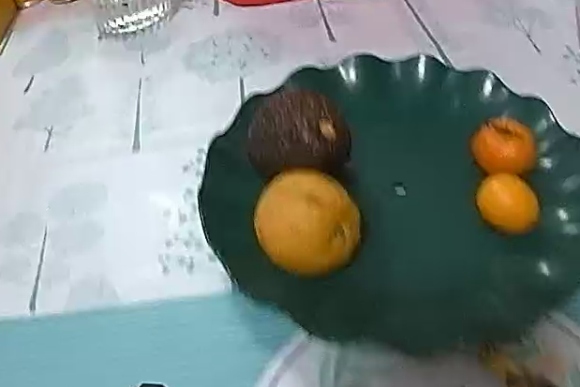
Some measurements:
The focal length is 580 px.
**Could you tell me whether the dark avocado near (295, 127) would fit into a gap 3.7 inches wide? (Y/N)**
Y

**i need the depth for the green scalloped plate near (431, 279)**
31.3 centimeters

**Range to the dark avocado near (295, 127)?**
30.2 centimeters

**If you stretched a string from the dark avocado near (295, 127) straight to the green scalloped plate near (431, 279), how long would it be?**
11.0 centimeters

